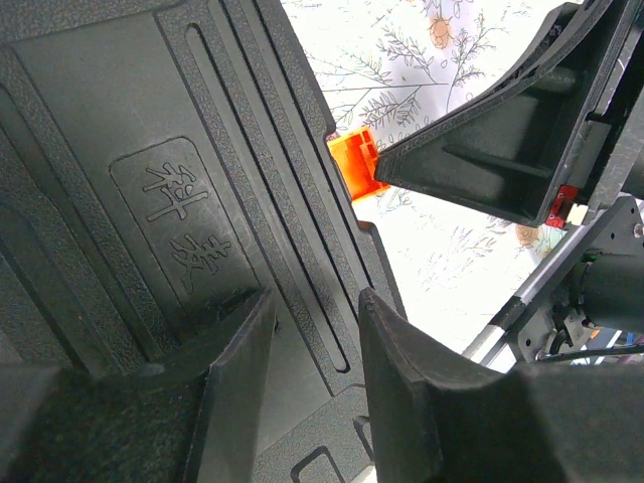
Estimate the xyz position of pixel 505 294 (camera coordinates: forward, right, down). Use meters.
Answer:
(0.304, 0.142, 0.037)

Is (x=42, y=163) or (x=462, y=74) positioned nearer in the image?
(x=42, y=163)

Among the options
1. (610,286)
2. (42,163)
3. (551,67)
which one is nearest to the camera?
(42,163)

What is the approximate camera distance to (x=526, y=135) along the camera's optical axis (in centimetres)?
17.7

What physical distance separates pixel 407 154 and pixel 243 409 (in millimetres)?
140

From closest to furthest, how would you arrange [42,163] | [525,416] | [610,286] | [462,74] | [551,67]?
1. [525,416]
2. [42,163]
3. [551,67]
4. [462,74]
5. [610,286]

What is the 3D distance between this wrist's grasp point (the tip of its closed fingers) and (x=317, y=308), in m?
0.008

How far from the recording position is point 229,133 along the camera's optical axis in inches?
5.31

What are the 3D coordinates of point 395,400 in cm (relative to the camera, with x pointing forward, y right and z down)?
(7.9, 1.5, 3.1)

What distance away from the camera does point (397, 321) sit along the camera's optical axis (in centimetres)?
10.6

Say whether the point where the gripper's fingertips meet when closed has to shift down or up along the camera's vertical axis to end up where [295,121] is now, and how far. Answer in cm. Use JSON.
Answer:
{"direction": "up", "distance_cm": 6.6}

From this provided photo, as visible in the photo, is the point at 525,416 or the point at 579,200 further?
the point at 579,200

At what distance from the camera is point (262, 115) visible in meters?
0.140

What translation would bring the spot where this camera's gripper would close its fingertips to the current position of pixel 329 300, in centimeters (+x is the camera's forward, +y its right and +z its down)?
(0.7, 0.6, 0.3)

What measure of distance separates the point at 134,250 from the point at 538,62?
176mm

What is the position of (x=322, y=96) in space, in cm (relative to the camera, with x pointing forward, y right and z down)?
(15.1, -0.1, -5.9)

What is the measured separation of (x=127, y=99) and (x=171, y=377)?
0.092 meters

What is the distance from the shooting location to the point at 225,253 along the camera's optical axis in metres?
0.136

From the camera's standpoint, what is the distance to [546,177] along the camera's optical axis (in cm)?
17.2

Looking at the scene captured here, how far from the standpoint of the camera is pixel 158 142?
0.124m

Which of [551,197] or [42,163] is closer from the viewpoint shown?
[42,163]

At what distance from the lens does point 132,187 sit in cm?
12.1

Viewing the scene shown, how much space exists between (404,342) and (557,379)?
5.9 centimetres

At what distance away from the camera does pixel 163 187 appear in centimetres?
12.5

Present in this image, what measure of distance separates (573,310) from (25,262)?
0.363m

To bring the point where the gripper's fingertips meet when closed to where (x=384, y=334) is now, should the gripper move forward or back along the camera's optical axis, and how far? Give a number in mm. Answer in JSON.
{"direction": "back", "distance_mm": 52}

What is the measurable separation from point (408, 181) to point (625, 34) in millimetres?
100
